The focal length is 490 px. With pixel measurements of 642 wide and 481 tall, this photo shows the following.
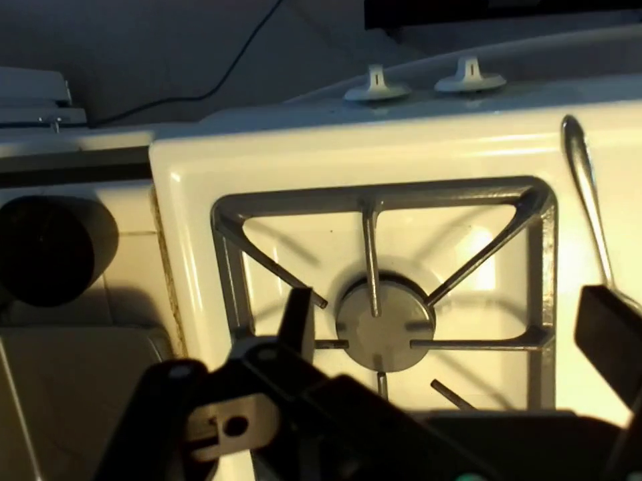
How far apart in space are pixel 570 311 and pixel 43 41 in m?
1.536

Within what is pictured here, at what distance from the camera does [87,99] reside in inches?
55.89

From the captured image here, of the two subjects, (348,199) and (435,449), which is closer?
(435,449)

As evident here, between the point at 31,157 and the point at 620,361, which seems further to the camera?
the point at 31,157

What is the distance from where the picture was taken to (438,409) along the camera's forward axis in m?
0.429

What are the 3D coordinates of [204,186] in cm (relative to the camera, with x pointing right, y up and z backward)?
(-9.2, 4.3, -39.6)

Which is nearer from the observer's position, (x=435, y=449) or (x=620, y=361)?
(x=435, y=449)

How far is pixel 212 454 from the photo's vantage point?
4.46 inches

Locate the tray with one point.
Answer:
(59, 395)

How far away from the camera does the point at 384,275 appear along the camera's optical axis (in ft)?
1.312

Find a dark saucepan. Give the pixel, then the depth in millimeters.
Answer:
(45, 250), 435 millimeters

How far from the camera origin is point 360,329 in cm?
39.6

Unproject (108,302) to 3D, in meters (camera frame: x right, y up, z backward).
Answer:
(-0.185, -0.055, -0.443)

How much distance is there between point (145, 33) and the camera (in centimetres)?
132.6

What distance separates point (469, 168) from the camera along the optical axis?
34.2 cm

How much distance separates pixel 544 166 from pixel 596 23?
36.99 inches

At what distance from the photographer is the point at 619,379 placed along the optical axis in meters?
0.130

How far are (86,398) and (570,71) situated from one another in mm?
531

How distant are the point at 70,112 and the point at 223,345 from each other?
3.950 feet
